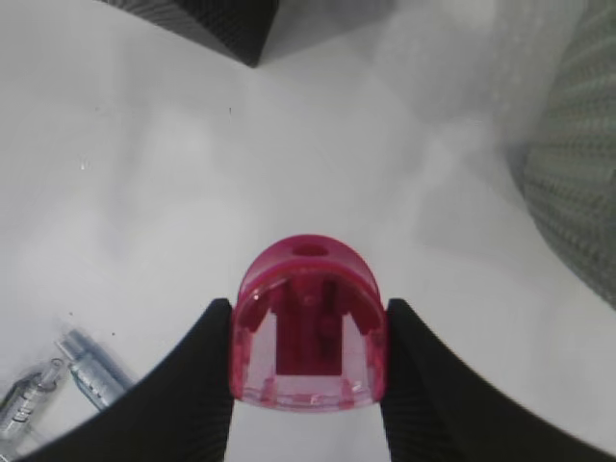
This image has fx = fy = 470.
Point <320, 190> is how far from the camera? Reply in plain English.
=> Measured from the camera, point <320, 190> is 19.5 cm away.
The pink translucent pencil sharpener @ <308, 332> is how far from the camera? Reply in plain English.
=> Measured from the camera, the pink translucent pencil sharpener @ <308, 332> is 10.7 cm away.
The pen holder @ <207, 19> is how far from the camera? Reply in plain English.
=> Measured from the camera, the pen holder @ <207, 19> is 12.2 cm away.
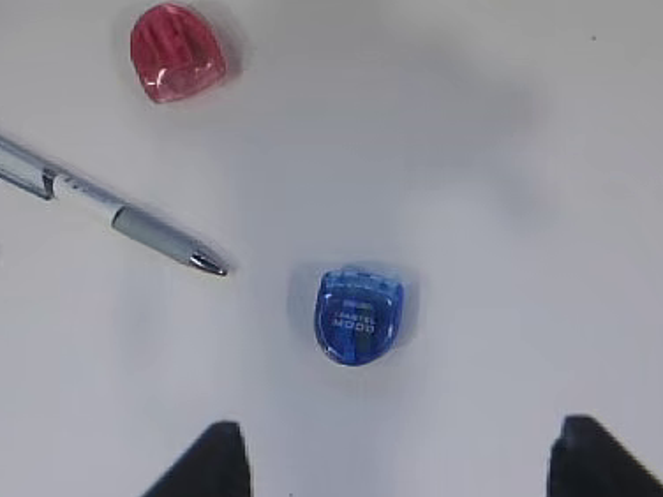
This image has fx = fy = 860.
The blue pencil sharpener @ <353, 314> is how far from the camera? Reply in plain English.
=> Measured from the camera, the blue pencil sharpener @ <353, 314> is 37.1 cm away.
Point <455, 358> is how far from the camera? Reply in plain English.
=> Measured from the camera, point <455, 358> is 38.1 cm away.
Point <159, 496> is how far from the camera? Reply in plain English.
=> Measured from the camera, point <159, 496> is 9.6 cm away.
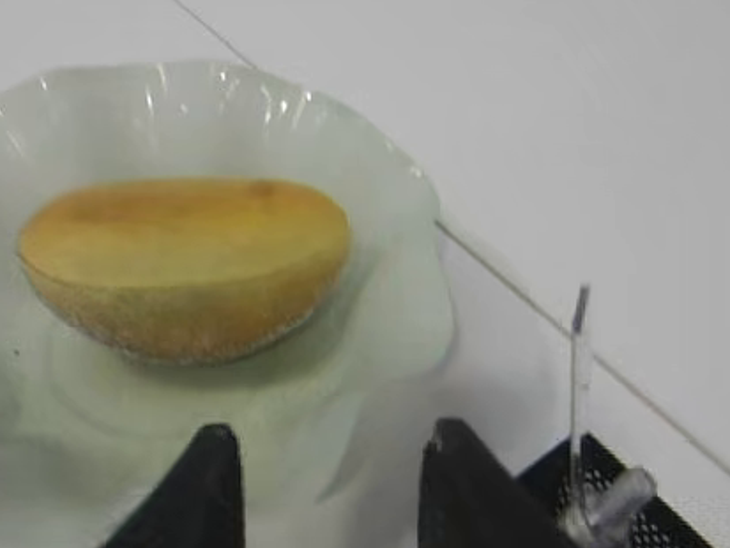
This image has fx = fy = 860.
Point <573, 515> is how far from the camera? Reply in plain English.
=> Measured from the camera, point <573, 515> is 16.8 cm away.
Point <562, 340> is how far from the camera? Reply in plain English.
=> Measured from the camera, point <562, 340> is 36.0 cm away.
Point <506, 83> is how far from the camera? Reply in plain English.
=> Measured from the camera, point <506, 83> is 47.3 cm away.
